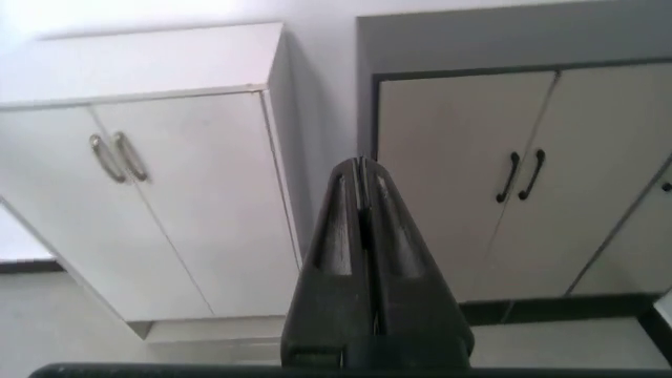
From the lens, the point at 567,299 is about 109.9 cm away.
